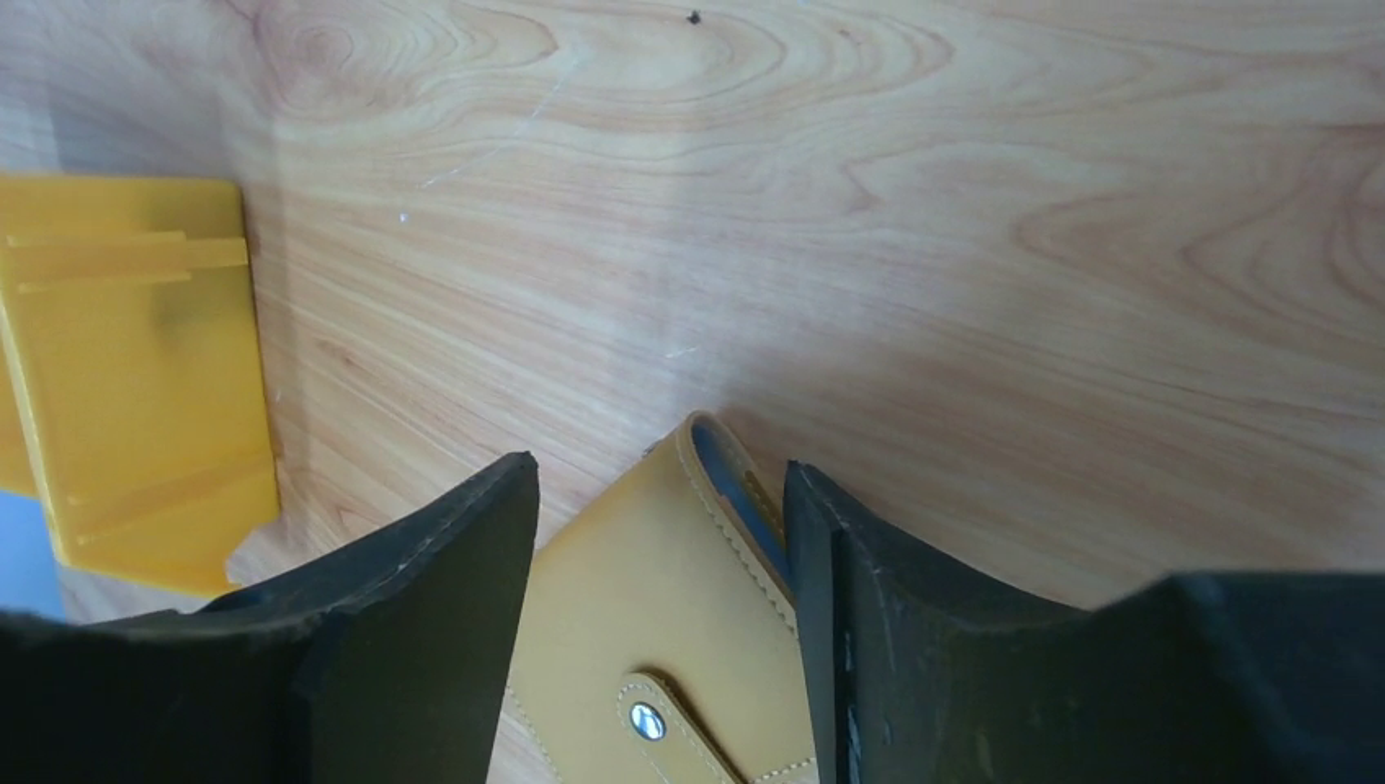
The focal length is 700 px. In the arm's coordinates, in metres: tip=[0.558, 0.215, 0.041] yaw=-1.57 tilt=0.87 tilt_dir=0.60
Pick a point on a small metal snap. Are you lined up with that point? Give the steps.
Small metal snap: at (647, 719)
Spot straight below the gripper: (662, 470)
Offset right in the image ≈ -0.006 m
Offset up in the image ≈ -0.062 m
Image right, in the arm's axes = (cos(yaw), sin(yaw)) = (cos(-1.57), sin(-1.57)) = (0.001, -1.000)
Image up, in the arm's axes = (-sin(yaw), cos(yaw)) = (1.000, 0.001)
Move = offset right × image right + offset up × image up = -0.006 × (0.001, -1.000) + (-0.062) × (1.000, 0.001) = (-0.062, 0.006) m
Goal = tip + move = (0.558, 0.215) + (-0.062, 0.006) = (0.496, 0.221) m
Length of the move = √((-0.062)² + 0.006²) = 0.062 m
Lined up (within 0.02 m)? 0.062 ≥ 0.02, so no
